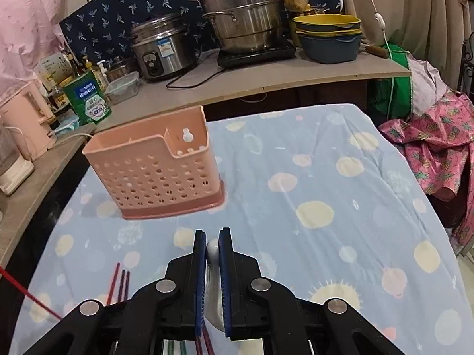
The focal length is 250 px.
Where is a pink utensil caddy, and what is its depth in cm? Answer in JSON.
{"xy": [156, 172], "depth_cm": 34.4}
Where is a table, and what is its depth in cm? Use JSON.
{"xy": [351, 196], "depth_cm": 32.5}
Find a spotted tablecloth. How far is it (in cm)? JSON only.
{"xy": [331, 188], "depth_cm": 34.8}
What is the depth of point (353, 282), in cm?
23.4
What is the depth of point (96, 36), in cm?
107.2
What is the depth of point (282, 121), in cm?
52.2
